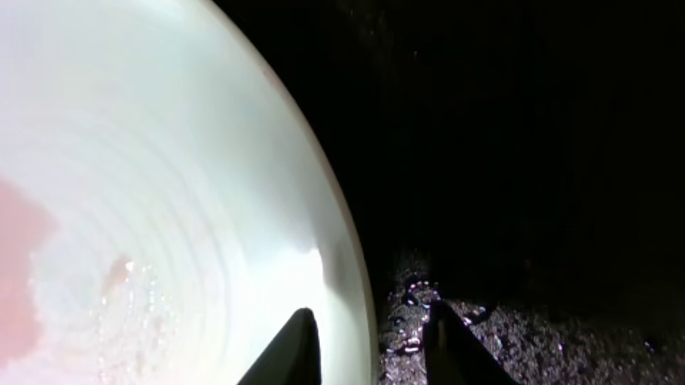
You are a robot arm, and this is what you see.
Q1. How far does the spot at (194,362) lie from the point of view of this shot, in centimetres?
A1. Depth: 12.5 centimetres.

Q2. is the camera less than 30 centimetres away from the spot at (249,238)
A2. Yes.

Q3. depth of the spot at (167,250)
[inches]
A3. The spot at (167,250) sits about 4.6 inches away.

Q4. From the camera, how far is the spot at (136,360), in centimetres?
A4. It's about 13.0 centimetres away.

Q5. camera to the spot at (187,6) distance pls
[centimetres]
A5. Around 9.8 centimetres.

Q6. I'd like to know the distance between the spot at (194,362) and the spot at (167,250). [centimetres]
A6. It's about 3.2 centimetres.

